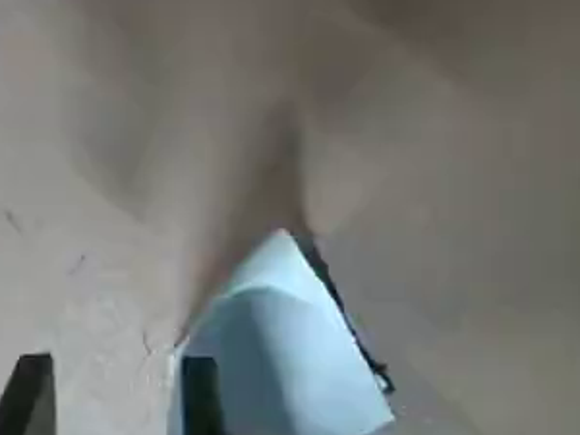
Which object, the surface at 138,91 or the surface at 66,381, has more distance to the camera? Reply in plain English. I think the surface at 66,381.
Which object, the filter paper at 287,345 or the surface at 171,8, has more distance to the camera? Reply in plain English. I think the filter paper at 287,345.
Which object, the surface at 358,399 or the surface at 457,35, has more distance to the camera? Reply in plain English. I think the surface at 358,399.
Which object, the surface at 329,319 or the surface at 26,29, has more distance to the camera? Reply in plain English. I think the surface at 329,319.
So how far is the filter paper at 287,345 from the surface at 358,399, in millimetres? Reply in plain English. I get 24 millimetres.
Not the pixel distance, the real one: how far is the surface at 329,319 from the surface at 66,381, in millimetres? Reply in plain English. Close to 74 millimetres.
